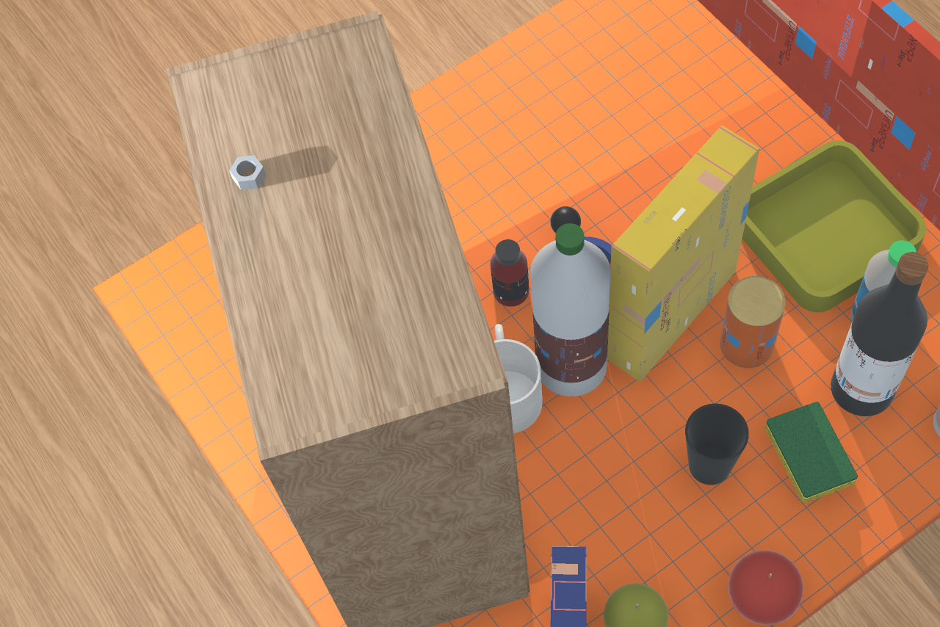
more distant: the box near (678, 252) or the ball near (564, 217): The ball.
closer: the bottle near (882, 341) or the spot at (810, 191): The bottle near (882, 341).
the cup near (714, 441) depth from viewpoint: 1.70 metres.
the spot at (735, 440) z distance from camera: 1.66 metres.
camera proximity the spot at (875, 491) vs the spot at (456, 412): The spot at (456, 412).
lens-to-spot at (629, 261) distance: 1.53 metres.
